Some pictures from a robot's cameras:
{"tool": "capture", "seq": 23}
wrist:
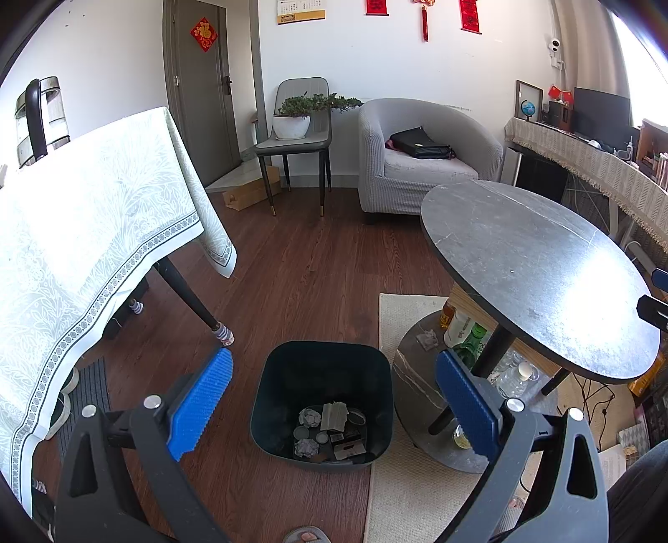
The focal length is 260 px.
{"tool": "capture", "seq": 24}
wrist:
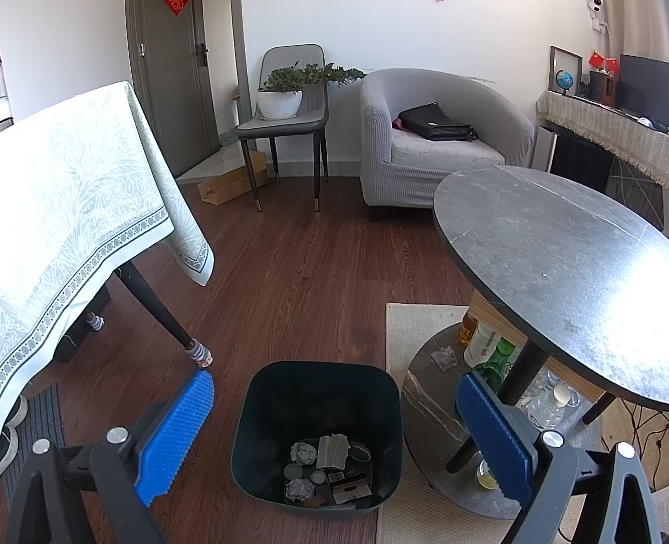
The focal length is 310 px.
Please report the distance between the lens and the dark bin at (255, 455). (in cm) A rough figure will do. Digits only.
42
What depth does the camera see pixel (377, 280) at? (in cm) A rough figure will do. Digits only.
104
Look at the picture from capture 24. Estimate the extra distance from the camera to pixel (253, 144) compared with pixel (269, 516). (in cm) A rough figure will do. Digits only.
132
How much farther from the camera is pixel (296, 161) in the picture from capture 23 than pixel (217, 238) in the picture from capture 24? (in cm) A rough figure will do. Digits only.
39
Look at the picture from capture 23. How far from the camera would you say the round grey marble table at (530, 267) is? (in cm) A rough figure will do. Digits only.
23
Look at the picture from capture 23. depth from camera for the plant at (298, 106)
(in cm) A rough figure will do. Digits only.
110
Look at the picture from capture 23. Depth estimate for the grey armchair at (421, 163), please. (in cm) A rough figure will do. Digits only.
108
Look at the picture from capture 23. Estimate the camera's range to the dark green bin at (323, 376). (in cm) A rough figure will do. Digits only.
53
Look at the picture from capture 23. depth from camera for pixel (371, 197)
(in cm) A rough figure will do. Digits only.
118
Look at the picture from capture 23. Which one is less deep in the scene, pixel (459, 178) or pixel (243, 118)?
pixel (459, 178)
